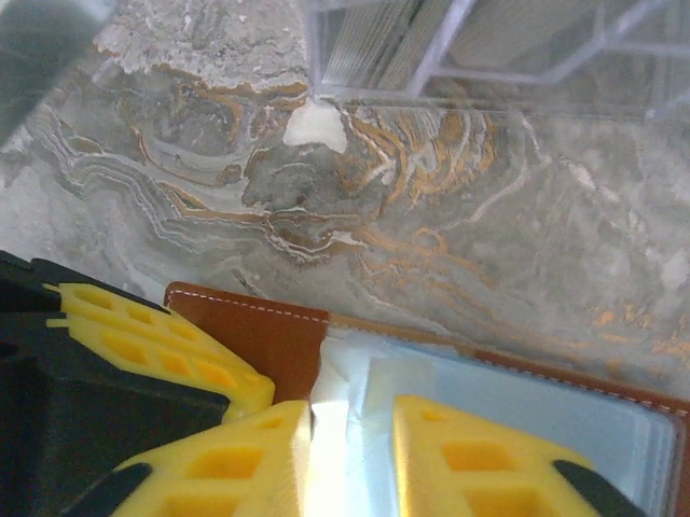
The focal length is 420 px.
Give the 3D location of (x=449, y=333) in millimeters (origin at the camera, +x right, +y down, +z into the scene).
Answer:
(29, 21, 118)

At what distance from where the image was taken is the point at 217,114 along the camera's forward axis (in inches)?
5.60

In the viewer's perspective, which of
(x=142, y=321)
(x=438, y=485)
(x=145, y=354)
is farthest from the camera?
(x=142, y=321)

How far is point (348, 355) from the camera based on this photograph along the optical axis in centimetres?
12.2

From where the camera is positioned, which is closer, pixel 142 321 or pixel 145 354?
pixel 145 354

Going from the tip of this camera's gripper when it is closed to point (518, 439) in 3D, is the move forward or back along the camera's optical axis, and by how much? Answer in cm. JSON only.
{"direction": "back", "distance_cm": 2.3}

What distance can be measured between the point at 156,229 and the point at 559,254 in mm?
129

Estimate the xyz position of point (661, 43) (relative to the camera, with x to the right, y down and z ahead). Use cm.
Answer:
(7.9, -5.4, 10.5)

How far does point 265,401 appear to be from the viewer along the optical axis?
11.8 cm

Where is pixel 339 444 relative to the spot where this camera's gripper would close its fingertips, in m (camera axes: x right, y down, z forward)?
(-0.003, 0.018, 0.026)

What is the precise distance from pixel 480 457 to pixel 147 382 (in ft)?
0.207

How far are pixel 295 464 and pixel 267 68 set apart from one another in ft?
0.386

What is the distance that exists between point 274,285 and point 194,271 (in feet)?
0.100

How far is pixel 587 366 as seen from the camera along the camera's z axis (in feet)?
0.353

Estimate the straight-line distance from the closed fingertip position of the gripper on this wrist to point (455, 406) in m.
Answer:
0.031

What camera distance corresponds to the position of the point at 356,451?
0.118m

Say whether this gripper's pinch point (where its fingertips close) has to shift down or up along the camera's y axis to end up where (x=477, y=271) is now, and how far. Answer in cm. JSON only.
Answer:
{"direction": "up", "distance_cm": 3.2}

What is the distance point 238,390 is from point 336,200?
0.061 metres

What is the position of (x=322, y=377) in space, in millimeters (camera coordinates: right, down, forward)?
(-7, 35, 123)

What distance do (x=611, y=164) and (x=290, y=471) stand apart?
0.345ft

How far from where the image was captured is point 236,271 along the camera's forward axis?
5.44 inches

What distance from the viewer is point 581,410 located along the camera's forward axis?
10.0 cm

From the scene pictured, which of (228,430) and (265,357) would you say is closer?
(228,430)

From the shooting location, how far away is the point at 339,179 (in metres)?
0.129

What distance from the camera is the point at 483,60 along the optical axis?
0.311 feet

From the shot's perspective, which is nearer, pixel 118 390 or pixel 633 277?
pixel 118 390

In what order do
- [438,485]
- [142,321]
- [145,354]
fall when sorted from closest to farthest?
[438,485] → [145,354] → [142,321]
